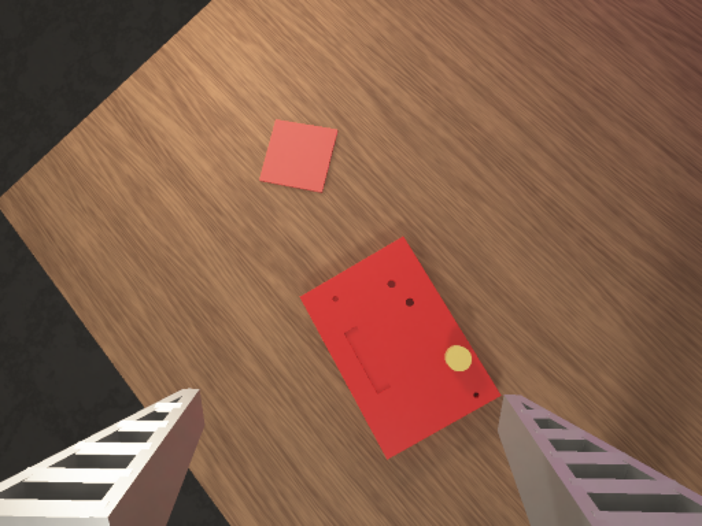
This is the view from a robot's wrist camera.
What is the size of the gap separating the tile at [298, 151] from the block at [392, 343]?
About 10.7 cm
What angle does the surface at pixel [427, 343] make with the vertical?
About 90 degrees
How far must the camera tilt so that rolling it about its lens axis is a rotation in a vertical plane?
About 79 degrees
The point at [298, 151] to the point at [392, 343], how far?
About 27.6 cm
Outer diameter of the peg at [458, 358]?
About 2.7 cm
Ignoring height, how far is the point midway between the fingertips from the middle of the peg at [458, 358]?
About 7.3 cm
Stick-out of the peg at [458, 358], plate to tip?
About 1.9 cm
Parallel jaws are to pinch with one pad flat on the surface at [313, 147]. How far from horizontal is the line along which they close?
About 90 degrees
